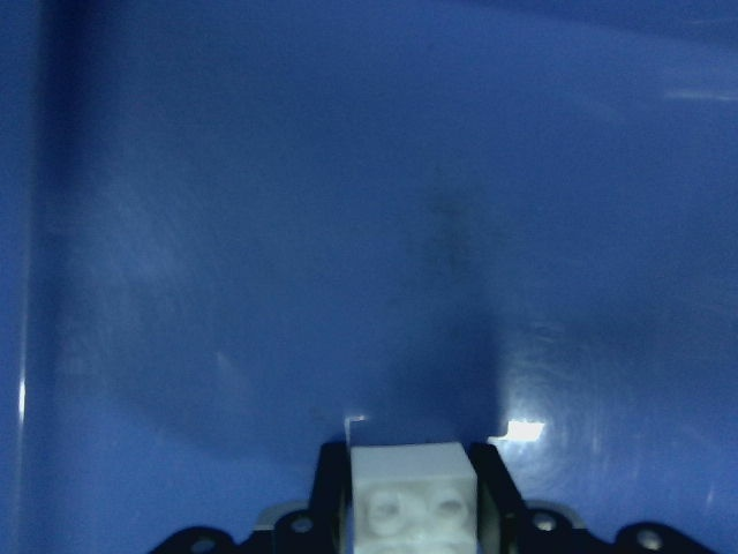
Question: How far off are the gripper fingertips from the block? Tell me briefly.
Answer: The Euclidean distance from the gripper fingertips to the block is 25 mm.

